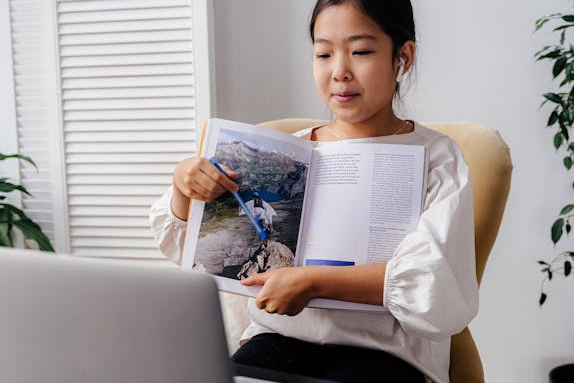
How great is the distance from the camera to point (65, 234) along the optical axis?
77.4 inches

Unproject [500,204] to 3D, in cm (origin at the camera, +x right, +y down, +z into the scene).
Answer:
(41, 2, 118)

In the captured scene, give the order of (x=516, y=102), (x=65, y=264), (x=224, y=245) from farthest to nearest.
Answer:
(x=516, y=102) > (x=224, y=245) > (x=65, y=264)

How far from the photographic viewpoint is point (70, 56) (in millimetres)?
1917

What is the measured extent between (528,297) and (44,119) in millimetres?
1564

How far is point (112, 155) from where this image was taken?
1.91 metres

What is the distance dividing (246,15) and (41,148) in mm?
752

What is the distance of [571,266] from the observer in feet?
5.52

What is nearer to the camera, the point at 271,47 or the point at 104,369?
the point at 104,369

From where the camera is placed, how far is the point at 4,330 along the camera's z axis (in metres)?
0.59

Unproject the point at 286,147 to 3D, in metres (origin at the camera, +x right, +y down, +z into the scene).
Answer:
(0.00, -0.07, 0.97)

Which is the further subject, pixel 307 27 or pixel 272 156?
pixel 307 27

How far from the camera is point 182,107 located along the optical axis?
1.84m

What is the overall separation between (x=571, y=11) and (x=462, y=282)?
1.14 metres

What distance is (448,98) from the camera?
1822 mm

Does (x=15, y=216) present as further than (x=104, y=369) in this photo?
Yes

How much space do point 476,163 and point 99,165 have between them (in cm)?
118

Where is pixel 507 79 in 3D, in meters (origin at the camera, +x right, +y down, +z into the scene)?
(0.63, -0.32, 1.79)

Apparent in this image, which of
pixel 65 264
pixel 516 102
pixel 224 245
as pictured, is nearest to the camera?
pixel 65 264

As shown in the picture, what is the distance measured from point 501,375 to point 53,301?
5.48ft

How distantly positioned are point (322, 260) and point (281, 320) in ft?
0.46

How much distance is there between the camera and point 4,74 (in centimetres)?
196

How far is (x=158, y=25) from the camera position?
1.82 m
